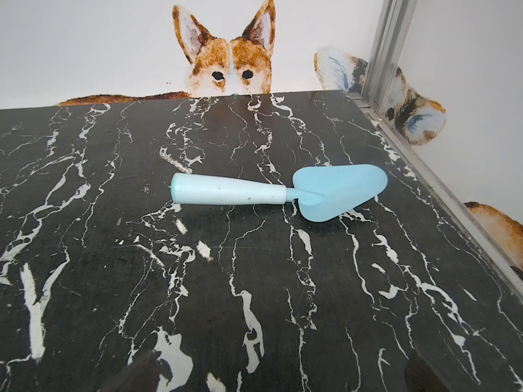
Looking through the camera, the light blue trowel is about 24cm away.
